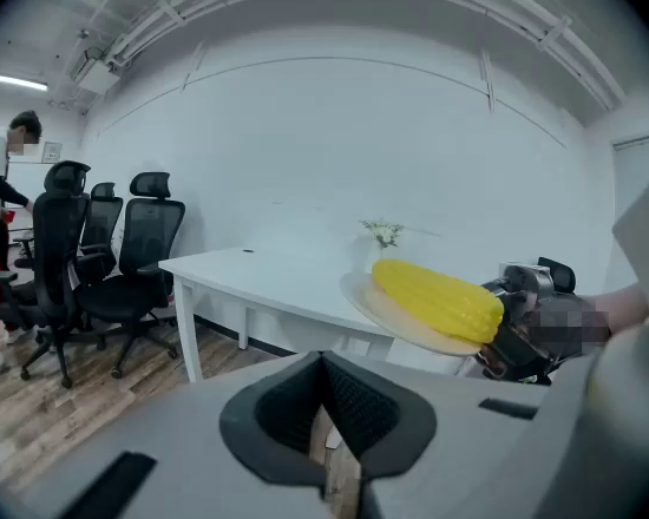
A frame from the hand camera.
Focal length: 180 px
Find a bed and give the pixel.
Not in frame

Where in the image do you see the table, and how far from the camera (in cm)?
269,275, 70.0 centimetres

